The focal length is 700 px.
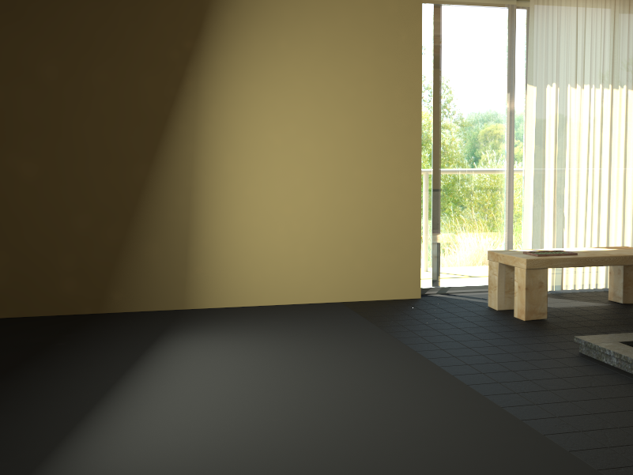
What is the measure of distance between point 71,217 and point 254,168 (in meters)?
1.29

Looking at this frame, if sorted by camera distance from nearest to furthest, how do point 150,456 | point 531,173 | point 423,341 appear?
point 150,456 < point 423,341 < point 531,173

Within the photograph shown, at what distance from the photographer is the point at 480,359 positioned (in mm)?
3594

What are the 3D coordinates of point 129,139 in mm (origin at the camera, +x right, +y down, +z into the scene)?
(-1275, -670, 4756)

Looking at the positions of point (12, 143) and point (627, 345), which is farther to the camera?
point (12, 143)

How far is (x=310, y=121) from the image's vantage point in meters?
5.04

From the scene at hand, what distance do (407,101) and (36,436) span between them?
3595mm

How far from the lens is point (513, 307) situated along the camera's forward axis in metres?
4.90

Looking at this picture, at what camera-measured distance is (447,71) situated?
5.43 meters

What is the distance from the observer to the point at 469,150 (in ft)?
18.2

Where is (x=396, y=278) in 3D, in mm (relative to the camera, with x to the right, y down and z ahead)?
(601, 309, 5297)

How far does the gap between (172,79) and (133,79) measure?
0.26 m

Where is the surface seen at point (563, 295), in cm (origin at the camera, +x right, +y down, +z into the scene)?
(190, 45, 544)

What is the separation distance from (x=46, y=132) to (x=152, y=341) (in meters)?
1.67

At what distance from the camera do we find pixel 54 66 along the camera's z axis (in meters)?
4.60

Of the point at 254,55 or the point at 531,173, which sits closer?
the point at 254,55

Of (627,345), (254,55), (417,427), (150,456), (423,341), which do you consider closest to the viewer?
(150,456)

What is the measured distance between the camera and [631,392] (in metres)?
3.05

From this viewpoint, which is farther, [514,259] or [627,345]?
[514,259]

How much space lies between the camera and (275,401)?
2.94 meters

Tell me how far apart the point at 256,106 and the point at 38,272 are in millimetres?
1872

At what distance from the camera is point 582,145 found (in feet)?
18.1

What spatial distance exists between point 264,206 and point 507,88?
2187 millimetres
